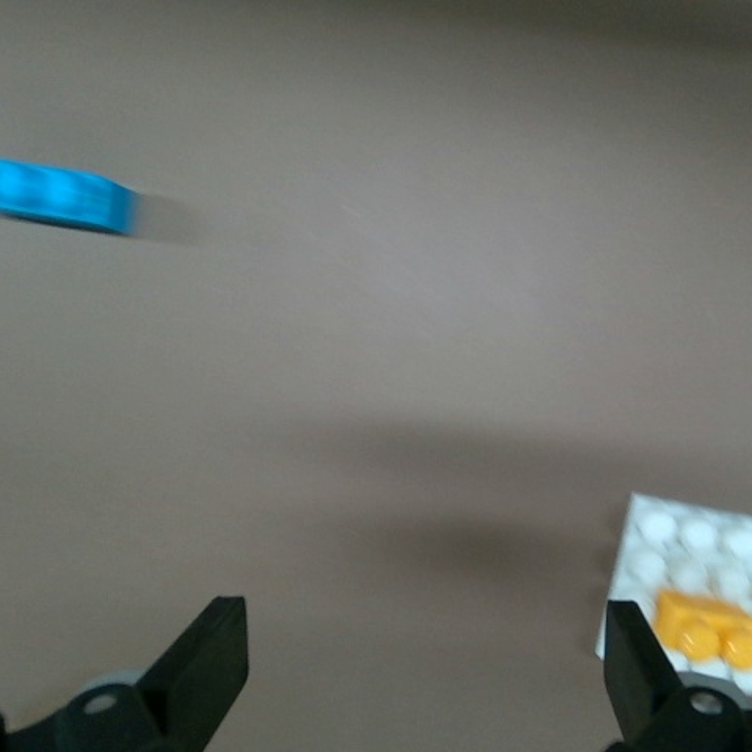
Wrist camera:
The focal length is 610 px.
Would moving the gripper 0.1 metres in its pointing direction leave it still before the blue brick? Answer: Yes
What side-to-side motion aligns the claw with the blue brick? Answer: Left by 0.239 metres
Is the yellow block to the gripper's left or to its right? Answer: Right
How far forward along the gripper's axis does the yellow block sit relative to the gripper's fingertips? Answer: Roughly 0.241 metres
